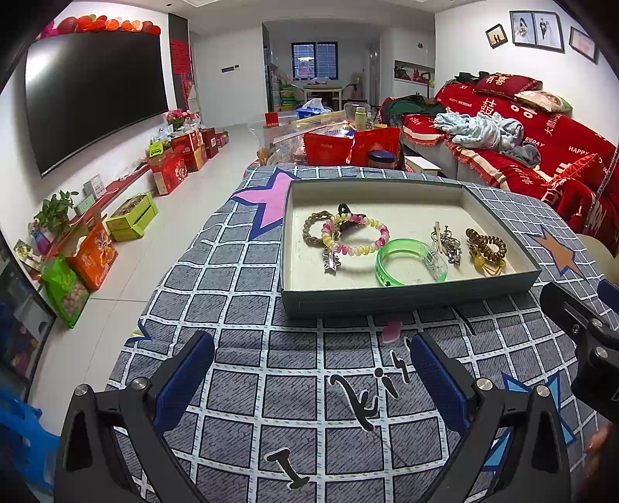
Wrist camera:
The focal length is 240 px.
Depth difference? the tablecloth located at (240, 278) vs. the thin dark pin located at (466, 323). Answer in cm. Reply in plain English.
Taking the thin dark pin located at (466, 323) as the reference, the tablecloth located at (240, 278) is farther away by 5.5 centimetres.
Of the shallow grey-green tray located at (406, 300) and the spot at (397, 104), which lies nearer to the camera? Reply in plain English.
Of the shallow grey-green tray located at (406, 300) and the spot at (397, 104), the one in front from the camera's view is the shallow grey-green tray located at (406, 300).
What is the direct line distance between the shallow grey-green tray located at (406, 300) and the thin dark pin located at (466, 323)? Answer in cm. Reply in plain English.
The thin dark pin located at (466, 323) lies at a distance from the shallow grey-green tray located at (406, 300) of about 6.8 centimetres.
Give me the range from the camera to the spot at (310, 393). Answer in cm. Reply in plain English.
The spot at (310, 393) has a depth from the camera of 15.0 centimetres.
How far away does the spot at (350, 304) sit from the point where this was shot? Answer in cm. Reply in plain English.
Relative to the camera, the spot at (350, 304) sits at a depth of 18.5 centimetres.
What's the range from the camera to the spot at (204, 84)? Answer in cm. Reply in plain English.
The spot at (204, 84) sits 319.3 centimetres from the camera.
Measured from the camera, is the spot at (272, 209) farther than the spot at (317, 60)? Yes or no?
No
